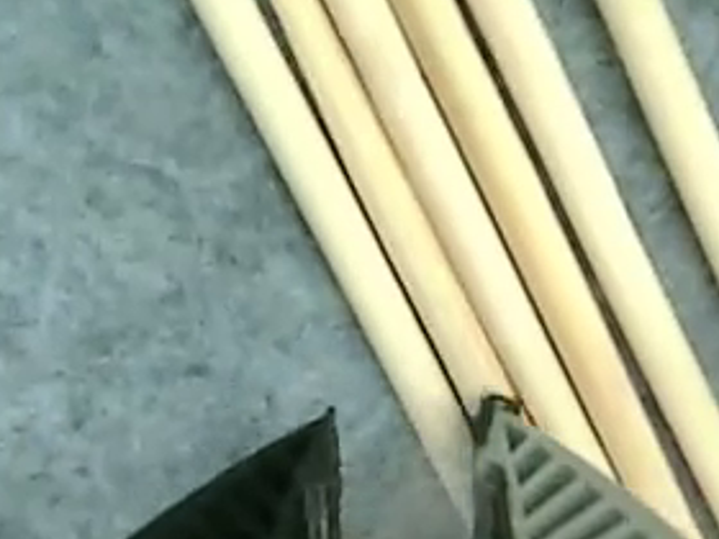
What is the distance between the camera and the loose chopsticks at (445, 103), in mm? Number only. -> 118
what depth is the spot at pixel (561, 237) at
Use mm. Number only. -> 123
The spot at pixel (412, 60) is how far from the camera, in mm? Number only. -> 117
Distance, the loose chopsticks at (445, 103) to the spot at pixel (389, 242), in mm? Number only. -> 16
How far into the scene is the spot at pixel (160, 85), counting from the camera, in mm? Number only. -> 120
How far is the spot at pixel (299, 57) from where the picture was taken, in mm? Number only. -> 118
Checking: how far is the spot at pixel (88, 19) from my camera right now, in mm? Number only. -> 118
